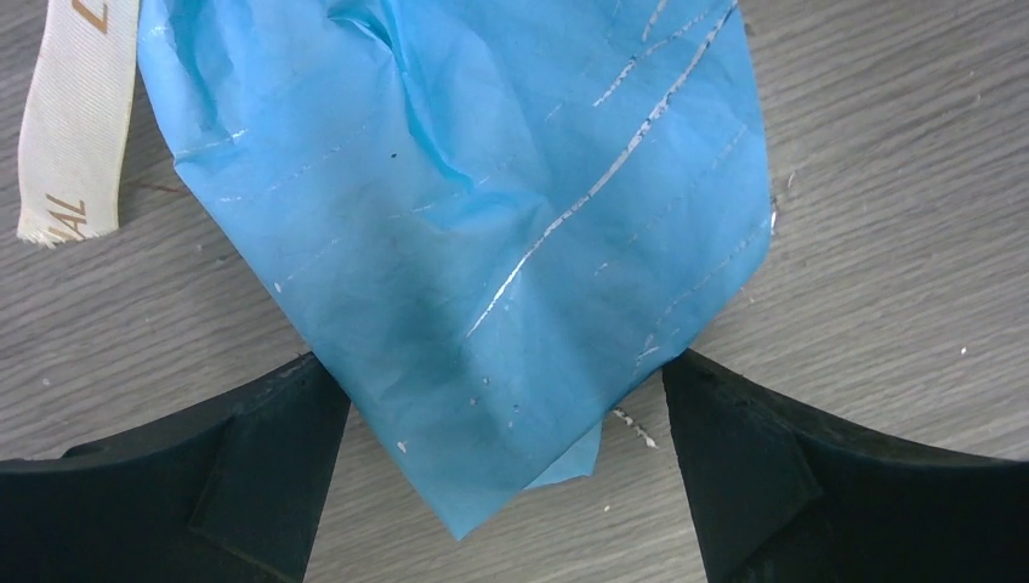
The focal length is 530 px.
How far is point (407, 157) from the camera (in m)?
0.10
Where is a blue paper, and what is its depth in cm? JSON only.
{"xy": [470, 167], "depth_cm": 10.2}
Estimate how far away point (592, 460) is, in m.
0.14
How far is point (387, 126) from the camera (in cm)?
9.9
